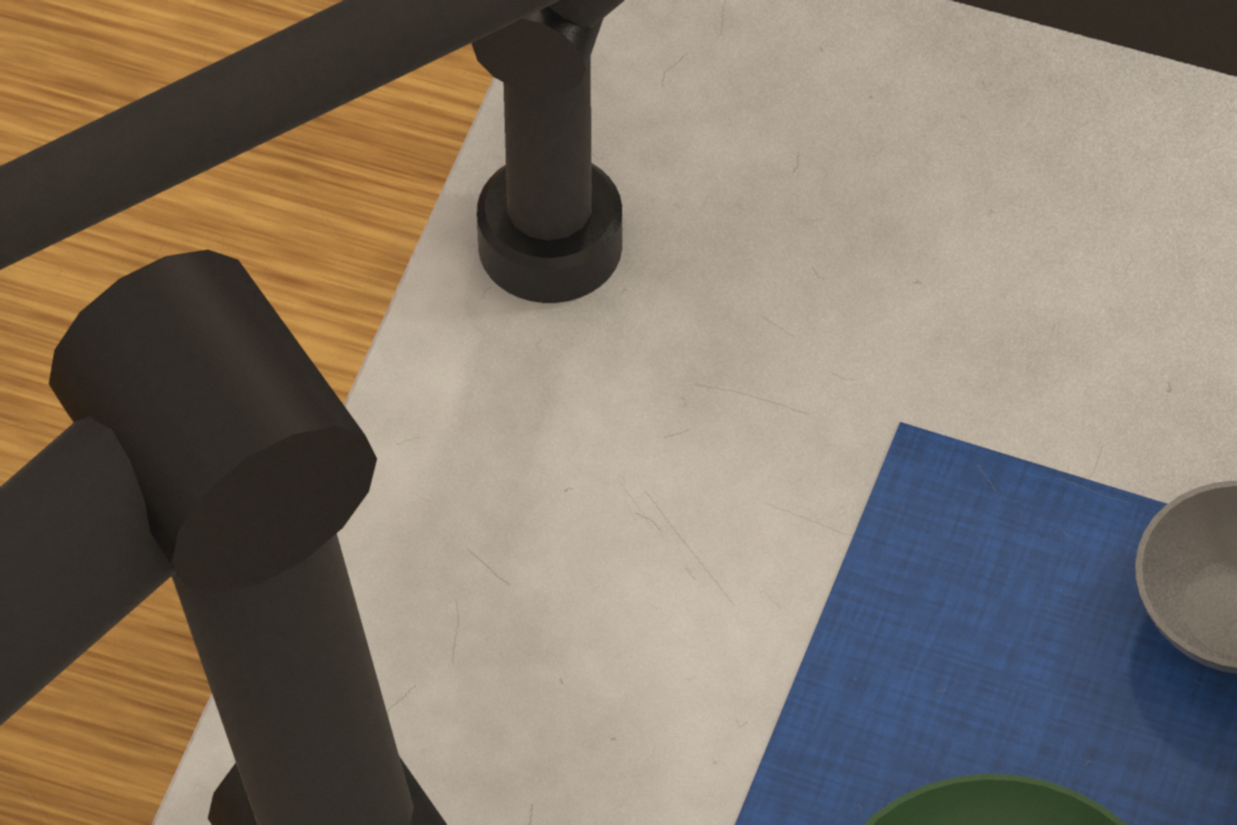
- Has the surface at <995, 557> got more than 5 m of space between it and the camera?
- No.
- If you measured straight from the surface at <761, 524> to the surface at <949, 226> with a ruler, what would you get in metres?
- 0.19 m.
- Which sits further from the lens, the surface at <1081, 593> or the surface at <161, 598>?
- The surface at <161, 598>.
